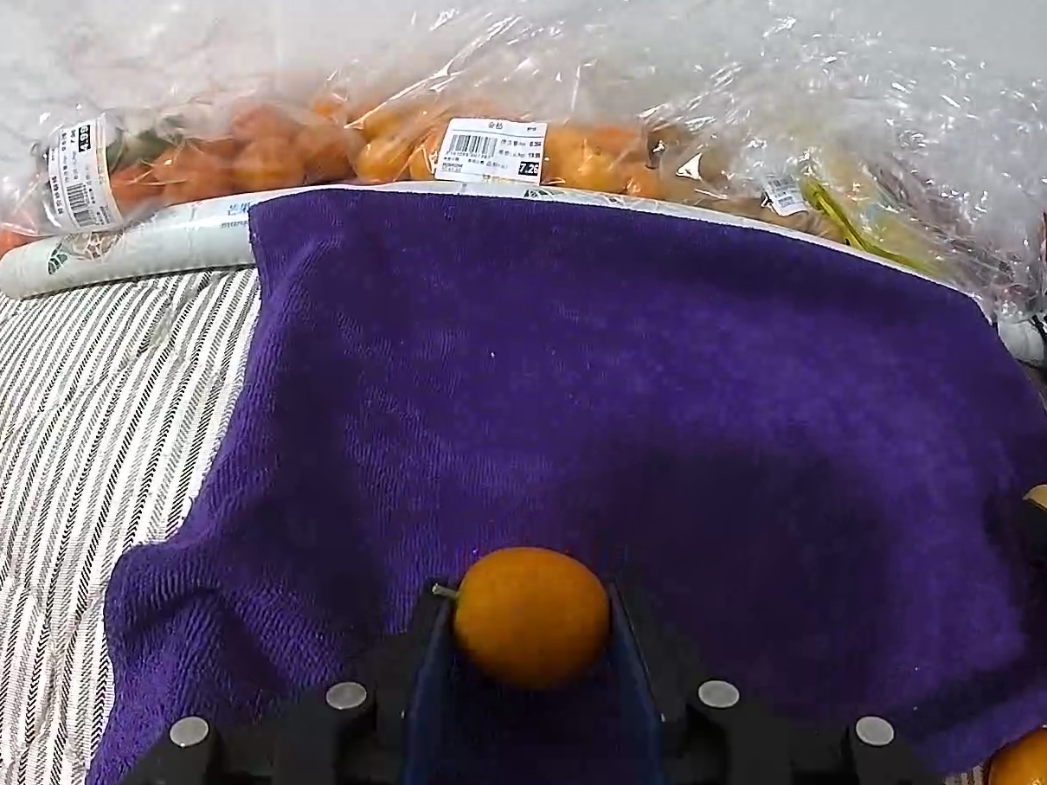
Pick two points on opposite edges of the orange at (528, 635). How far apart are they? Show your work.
Physical span ≈ 2.9 cm
Opposite edges: (518, 686), (546, 549)
Span in the image = sqrt((546 - 518)^2 + (686 - 549)^2) = 140 px
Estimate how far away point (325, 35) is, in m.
0.21
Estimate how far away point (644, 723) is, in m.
0.07
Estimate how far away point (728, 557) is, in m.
0.14
